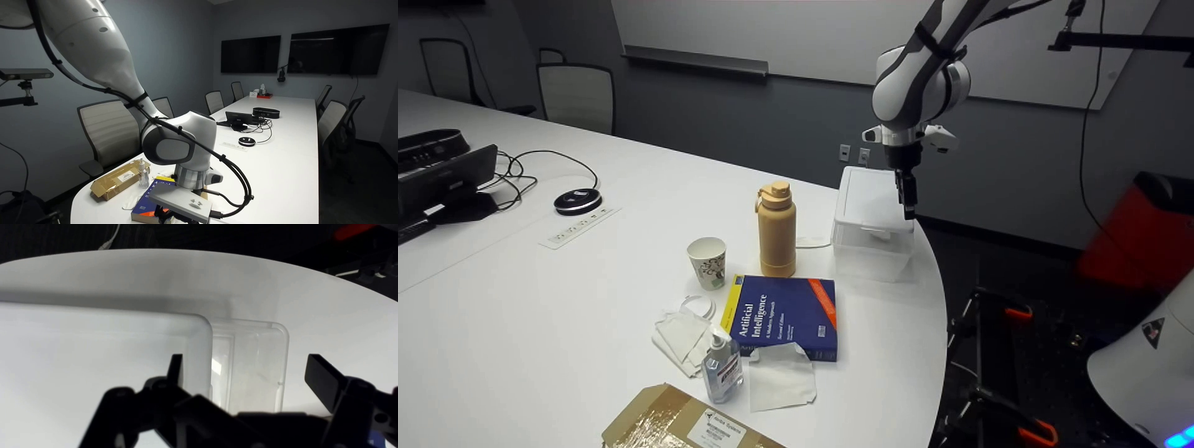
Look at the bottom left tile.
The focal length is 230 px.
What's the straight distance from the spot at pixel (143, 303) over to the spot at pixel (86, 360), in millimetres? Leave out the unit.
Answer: 151
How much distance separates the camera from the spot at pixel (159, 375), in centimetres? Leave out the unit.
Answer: 21.2
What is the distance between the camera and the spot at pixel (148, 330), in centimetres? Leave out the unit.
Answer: 20.8
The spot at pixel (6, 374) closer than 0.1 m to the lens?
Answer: no
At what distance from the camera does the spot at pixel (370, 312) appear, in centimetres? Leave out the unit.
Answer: 39.2
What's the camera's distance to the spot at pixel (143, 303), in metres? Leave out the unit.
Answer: 0.338
